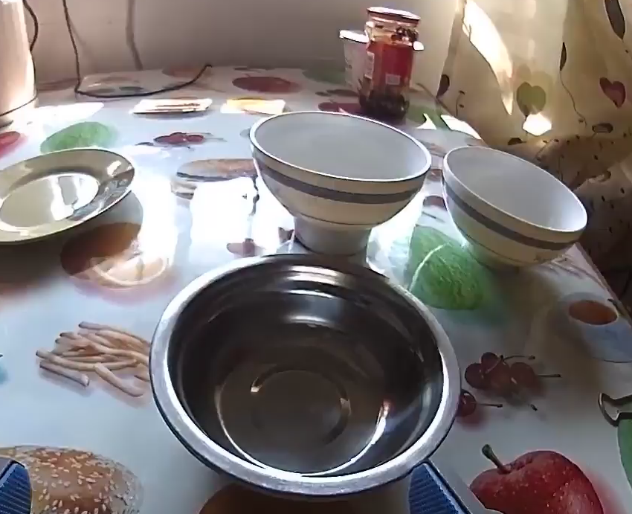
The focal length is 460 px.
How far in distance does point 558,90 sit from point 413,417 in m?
0.608

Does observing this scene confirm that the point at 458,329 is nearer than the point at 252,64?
Yes

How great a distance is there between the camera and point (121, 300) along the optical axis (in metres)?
0.245

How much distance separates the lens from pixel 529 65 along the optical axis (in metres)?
0.578

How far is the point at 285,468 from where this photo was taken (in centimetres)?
17.5

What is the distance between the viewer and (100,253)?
279 millimetres

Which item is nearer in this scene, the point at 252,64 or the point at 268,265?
the point at 268,265

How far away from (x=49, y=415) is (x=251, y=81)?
570 mm

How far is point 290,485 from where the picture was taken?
0.133 m

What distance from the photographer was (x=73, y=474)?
157 mm

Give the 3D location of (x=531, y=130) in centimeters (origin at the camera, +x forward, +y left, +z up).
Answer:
(61.8, -33.0, 19.6)

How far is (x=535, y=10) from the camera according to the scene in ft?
1.754

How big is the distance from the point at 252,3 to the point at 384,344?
2.194 ft

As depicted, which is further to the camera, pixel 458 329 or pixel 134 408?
pixel 458 329

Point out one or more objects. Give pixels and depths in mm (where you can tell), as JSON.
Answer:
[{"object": "red jar", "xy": [392, 62], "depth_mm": 517}, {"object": "steel bowl", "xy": [303, 375], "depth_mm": 217}, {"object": "curtain", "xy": [589, 10]}]

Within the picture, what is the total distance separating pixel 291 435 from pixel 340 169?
0.186m

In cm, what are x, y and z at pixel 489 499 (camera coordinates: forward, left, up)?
(17.5, -8.4, -10.3)

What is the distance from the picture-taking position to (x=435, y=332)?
20.1 cm
